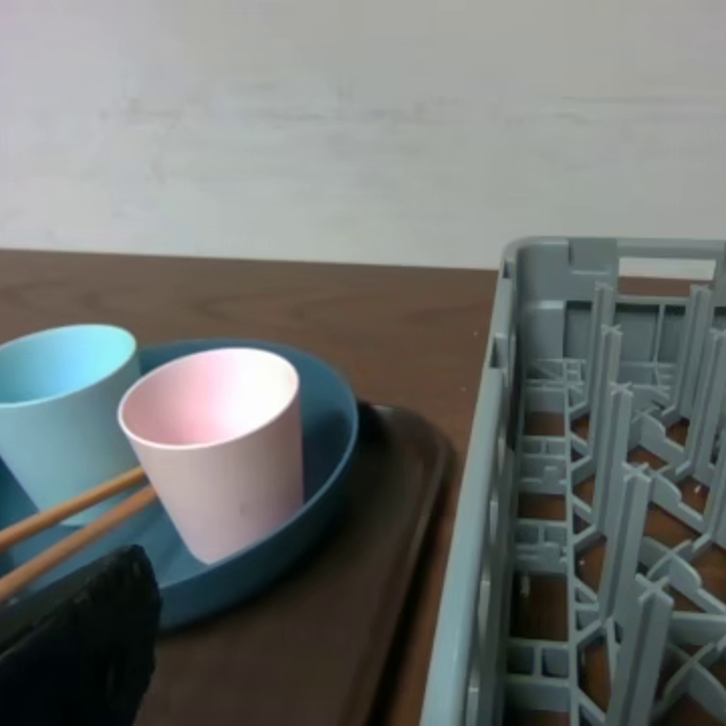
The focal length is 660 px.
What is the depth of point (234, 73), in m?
0.560
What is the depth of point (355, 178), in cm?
58.8
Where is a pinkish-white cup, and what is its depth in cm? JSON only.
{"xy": [208, 414], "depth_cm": 31.5}
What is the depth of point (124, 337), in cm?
32.4
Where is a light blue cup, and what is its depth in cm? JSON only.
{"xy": [55, 410], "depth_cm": 28.1}
